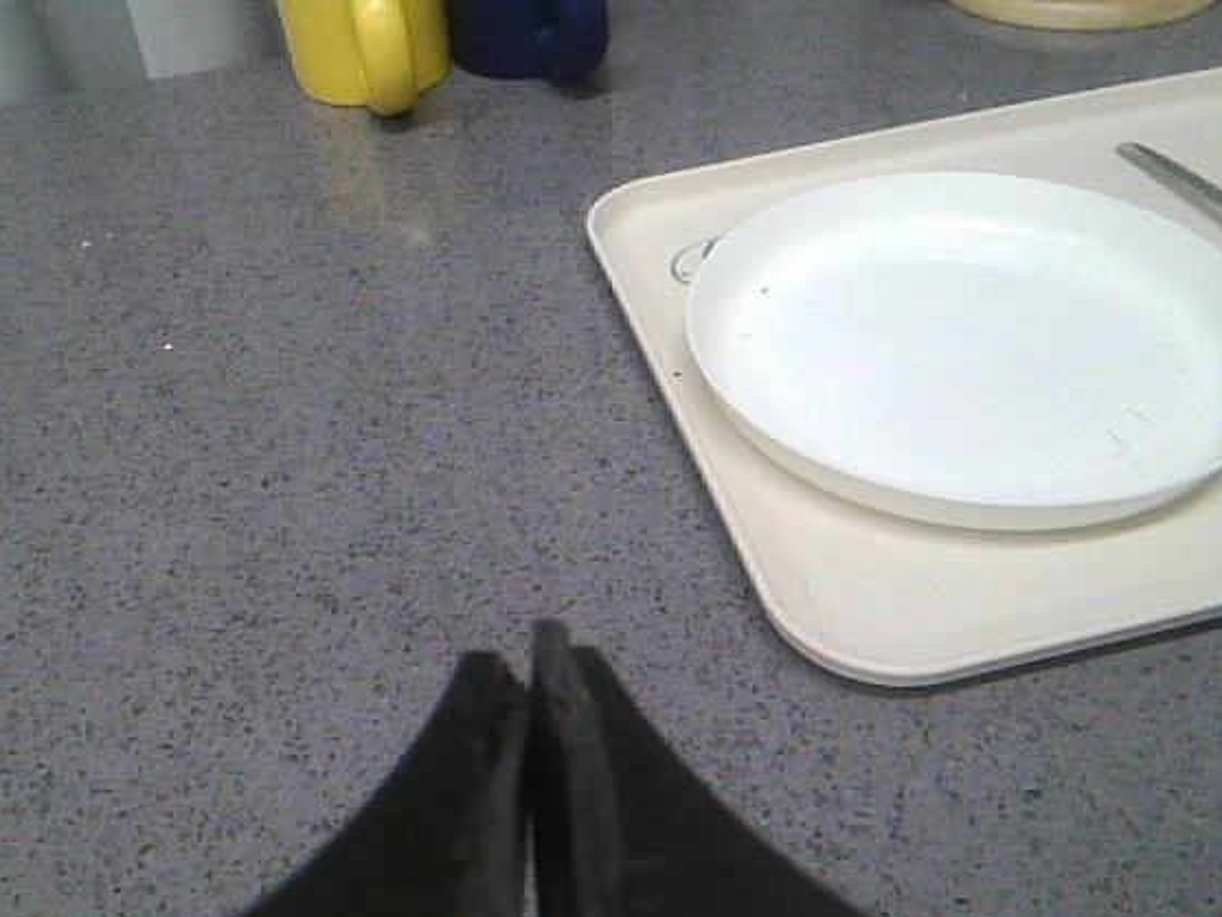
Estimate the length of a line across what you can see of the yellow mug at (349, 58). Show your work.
Actual span ≈ 8.4 cm
Opposite edges: (290, 58), (448, 58)
Apparent span = 448 - 290 = 158 px
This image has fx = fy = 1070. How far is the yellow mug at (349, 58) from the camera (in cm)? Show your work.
Distance = focal length * actual span / apparent span = 1070 * 8.4 / 158 = 56.9 cm
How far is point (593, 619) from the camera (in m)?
0.305
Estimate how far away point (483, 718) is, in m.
0.100
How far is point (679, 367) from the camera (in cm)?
38.3
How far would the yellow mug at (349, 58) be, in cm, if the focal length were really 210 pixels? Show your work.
Distance = focal length * actual span / apparent span = 210 * 8.4 / 158 = 11.2 cm
